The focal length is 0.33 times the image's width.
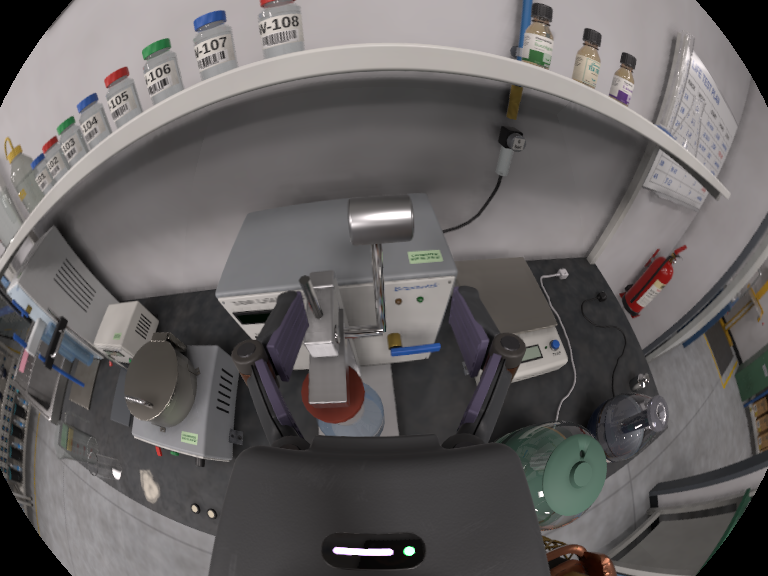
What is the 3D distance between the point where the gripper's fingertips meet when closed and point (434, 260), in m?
0.214

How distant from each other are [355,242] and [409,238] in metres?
0.042

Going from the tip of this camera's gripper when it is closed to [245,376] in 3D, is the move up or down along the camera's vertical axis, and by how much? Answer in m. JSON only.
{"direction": "down", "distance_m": 0.023}

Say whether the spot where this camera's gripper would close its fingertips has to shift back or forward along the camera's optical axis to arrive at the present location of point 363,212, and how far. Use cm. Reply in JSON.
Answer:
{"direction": "forward", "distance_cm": 4.8}

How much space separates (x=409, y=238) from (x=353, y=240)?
0.044 meters

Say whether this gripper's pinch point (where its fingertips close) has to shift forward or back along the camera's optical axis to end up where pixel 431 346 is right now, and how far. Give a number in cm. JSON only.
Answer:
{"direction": "forward", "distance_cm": 27.2}

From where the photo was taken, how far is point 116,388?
446 millimetres

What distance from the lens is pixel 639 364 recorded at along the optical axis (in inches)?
19.03

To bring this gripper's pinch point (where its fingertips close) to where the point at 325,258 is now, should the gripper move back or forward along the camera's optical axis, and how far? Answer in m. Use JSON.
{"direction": "forward", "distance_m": 0.202}

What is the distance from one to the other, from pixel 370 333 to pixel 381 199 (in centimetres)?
12.8

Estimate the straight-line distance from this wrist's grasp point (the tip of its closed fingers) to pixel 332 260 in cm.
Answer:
21.6

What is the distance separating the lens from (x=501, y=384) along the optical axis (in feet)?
0.276

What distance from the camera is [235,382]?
49.1 centimetres

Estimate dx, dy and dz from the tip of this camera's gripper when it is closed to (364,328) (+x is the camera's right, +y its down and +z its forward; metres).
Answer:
(-0.016, 0.027, 0.113)

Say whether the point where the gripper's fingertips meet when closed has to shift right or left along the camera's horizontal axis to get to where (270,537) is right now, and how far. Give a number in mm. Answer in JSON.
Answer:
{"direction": "left", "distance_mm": 19}

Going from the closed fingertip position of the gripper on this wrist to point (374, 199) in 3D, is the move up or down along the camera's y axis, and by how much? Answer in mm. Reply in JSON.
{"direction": "up", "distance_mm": 81}

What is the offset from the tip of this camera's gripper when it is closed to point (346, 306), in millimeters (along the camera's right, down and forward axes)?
(-48, 12, 212)

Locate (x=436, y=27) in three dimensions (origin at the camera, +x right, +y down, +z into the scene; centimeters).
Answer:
(8.7, -43.0, 25.8)

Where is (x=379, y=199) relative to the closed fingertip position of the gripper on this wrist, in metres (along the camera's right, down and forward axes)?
(0.000, -0.081, 0.052)

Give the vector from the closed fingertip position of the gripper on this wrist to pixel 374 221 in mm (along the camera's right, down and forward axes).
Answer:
(-4, -62, 49)
